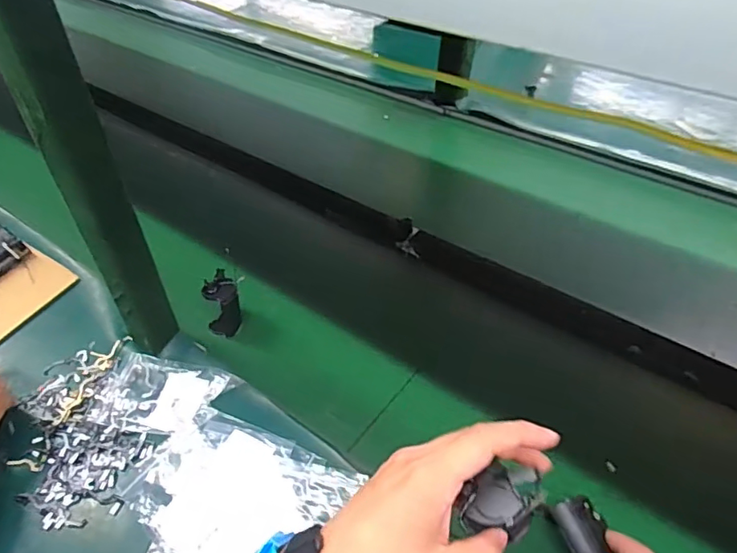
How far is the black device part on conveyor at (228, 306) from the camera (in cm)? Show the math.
Opposite edges: (217, 268), (228, 338)
True size ~ 8.7 cm
Size in the image = sqrt((228 - 217)**2 + (338 - 268)**2) = 71 px
Focal length ~ 540 px
Depth = focal length * true size / size in the image = 540 * 8.7 / 71 = 66.2 cm
